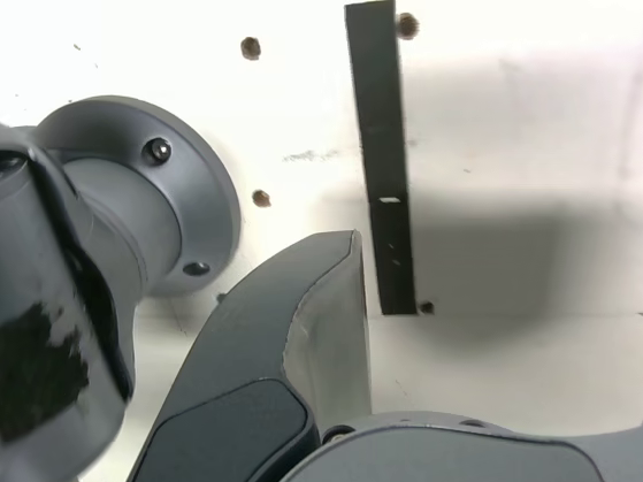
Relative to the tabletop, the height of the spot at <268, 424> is 15.5cm.
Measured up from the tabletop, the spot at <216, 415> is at 15.4cm.
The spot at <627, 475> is 16.3cm above the tabletop.
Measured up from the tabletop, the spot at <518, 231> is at 0.0cm.
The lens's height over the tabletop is 19.8cm.
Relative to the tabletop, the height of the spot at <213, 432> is 15.7cm.
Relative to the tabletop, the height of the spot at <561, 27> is 0.0cm.
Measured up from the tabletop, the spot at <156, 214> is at 3.0cm.
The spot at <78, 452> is 11.5cm above the tabletop.
